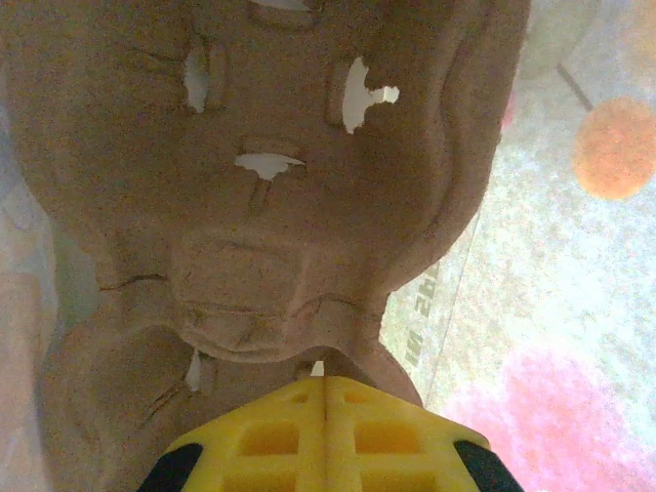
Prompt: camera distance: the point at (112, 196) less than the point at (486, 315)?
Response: yes

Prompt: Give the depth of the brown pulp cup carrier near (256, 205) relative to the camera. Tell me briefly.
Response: It's 0.102 meters away.

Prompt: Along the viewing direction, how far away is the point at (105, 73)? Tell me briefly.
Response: Estimated at 0.088 meters.

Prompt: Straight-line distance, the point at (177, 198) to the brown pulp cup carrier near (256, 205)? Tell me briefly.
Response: About 0.021 meters.

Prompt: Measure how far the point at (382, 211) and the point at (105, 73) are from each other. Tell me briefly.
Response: I get 0.070 meters.

